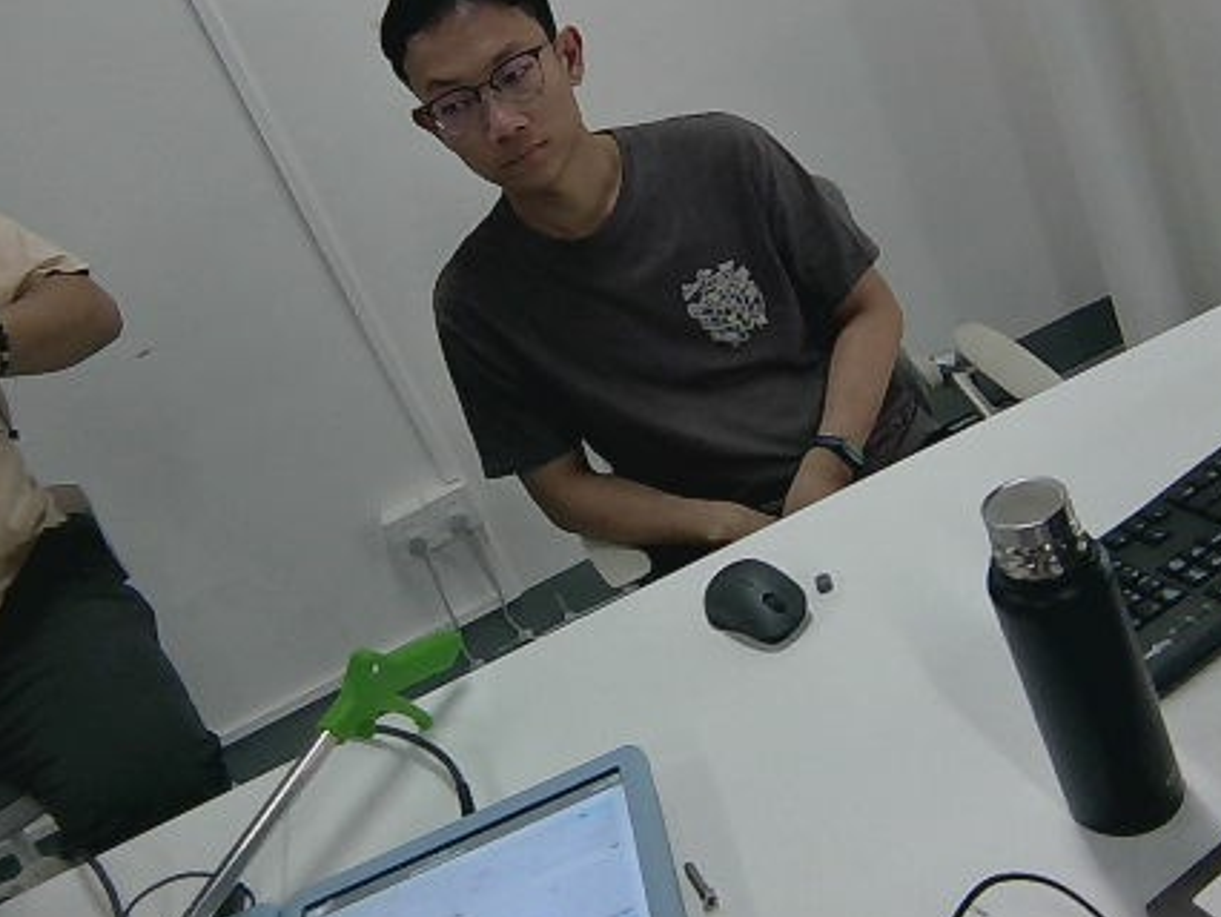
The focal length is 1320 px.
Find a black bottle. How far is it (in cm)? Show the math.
Pixel: (1053, 588)
Endpoints: (1022, 675), (1132, 636)
Size in pixels = √((1132 - 1022)² + (675 - 636)²) = 117 px
True size ≈ 6.5 cm
Distance = focal length × true size / size in pixels = 1320 × 6.5 / 117 = 73.3 cm
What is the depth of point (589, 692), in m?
1.125
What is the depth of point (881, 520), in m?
1.173
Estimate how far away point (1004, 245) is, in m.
2.576
